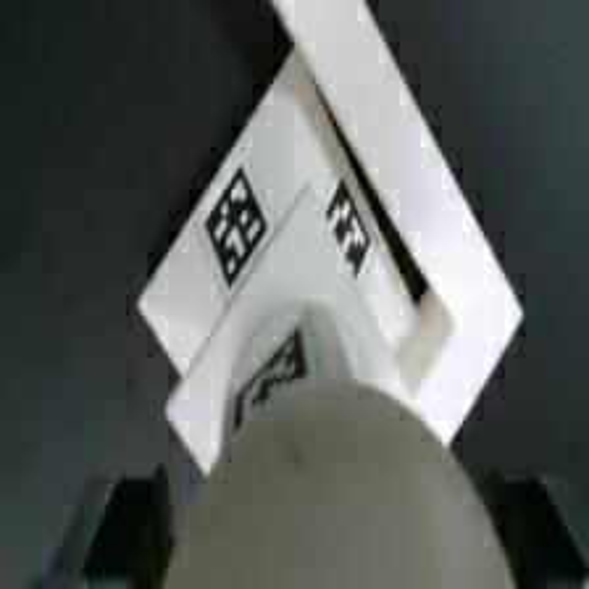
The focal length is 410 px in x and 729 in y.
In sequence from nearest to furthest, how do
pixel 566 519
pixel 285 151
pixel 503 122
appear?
1. pixel 566 519
2. pixel 285 151
3. pixel 503 122

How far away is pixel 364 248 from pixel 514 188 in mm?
74

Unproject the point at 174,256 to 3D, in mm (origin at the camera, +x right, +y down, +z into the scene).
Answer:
(-50, -8, 169)

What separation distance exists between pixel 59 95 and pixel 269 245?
0.346 ft

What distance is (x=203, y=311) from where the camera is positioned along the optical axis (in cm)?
16.7

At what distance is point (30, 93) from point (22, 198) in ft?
0.08

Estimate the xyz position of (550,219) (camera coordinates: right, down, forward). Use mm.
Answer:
(116, -18, 191)

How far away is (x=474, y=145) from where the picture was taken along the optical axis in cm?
18.3

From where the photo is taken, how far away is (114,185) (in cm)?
17.3

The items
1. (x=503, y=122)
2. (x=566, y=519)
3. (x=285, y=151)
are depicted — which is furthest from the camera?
(x=503, y=122)

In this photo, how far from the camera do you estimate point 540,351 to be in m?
0.20

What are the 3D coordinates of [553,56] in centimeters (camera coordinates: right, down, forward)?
(11.0, -5.7, 17.9)

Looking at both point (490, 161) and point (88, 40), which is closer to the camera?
point (88, 40)

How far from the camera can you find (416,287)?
181 mm

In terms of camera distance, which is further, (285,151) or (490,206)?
(490,206)

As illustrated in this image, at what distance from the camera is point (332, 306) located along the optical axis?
0.12 metres

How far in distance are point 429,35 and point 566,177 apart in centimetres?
7.5

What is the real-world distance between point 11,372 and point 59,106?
7.0 centimetres

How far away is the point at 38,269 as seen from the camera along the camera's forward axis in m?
0.18

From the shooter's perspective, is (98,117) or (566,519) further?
(98,117)

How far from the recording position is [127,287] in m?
0.18

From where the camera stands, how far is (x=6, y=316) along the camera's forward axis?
178 mm

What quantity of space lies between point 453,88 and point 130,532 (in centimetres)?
15.7
